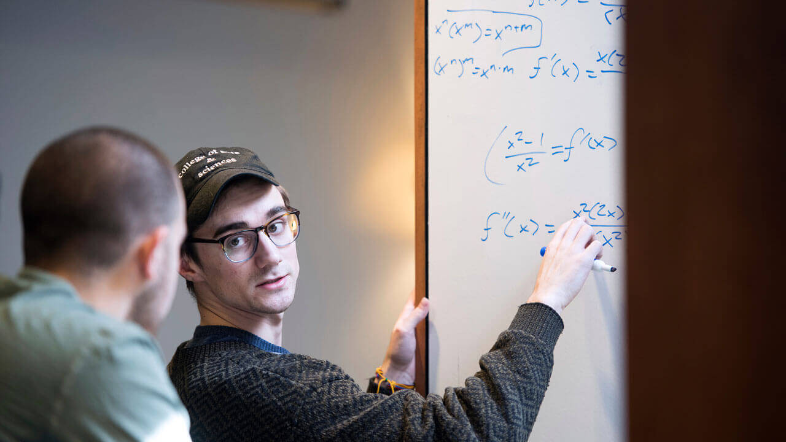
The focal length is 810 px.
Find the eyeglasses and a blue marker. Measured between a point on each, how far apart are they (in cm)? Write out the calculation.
Eyeglasses: at (250, 237), depth ≈ 132.4 cm
Blue marker: at (594, 263), depth ≈ 129.2 cm
Gap across the image ≈ 55.4 cm
Depth gap = 132.4 - 129.2 = 3.2 cm
Straight-line distance = √(gap across the image² + depth gap²) = √(55.4² + 3.2²) = 55.5 cm
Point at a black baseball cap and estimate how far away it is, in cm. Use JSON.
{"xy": [215, 177], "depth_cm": 128.8}
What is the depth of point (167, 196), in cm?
96.7
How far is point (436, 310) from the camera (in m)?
1.422
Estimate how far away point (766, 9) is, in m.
0.963
